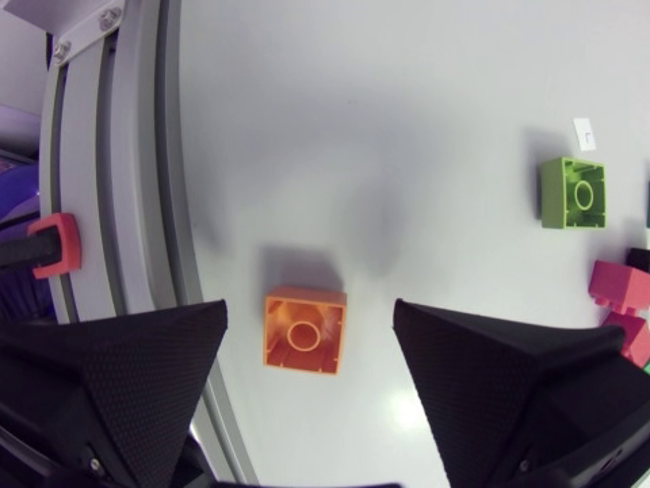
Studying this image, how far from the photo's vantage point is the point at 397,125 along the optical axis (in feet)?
0.42

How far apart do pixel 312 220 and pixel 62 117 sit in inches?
5.54

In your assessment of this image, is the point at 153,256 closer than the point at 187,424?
No

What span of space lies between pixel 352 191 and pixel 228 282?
2.84 inches

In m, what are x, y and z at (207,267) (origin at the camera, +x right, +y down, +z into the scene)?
(-0.057, 0.012, 0.142)

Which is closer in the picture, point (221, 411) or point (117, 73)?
point (117, 73)

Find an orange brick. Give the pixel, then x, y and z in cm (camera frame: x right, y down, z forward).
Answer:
(304, 332), at (-0.8, 3.7, 12.4)

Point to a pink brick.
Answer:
[626, 286]

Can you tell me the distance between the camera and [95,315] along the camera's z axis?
10.8 centimetres

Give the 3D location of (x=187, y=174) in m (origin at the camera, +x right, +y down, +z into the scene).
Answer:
(-0.068, -0.034, 0.139)

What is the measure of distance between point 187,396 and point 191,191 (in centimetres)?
9.9

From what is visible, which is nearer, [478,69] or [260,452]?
[478,69]

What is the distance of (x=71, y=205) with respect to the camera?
0.347ft

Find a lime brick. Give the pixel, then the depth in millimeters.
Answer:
(570, 193), 105 millimeters

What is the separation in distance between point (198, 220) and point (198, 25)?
0.374ft

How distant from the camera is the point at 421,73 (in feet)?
0.41

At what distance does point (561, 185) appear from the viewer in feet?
0.34

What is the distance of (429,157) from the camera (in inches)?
5.06

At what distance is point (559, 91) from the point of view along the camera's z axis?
11.7cm

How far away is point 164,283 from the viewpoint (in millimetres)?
112
